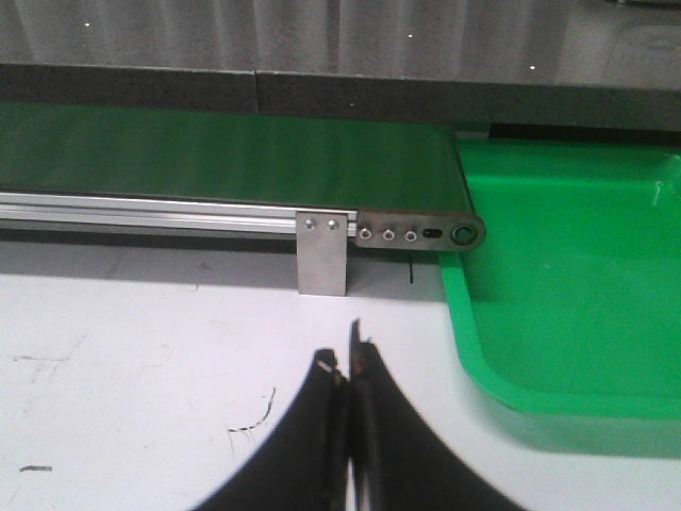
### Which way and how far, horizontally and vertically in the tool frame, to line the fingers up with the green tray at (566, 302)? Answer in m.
Go 0.154 meters to the right and 0.096 meters down.

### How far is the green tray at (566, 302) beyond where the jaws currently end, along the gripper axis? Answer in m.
Around 0.231 meters to go.

